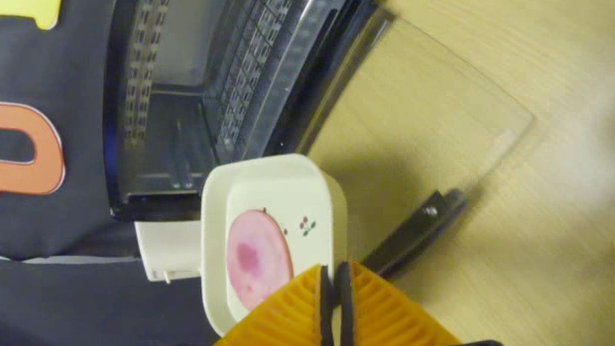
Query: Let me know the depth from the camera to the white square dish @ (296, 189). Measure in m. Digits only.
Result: 0.180
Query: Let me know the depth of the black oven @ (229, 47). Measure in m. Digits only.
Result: 0.385
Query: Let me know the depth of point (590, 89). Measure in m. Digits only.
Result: 0.111
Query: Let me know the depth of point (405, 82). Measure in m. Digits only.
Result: 0.221
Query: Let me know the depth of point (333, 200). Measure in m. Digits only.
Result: 0.151
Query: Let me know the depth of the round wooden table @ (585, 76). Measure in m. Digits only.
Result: 0.112
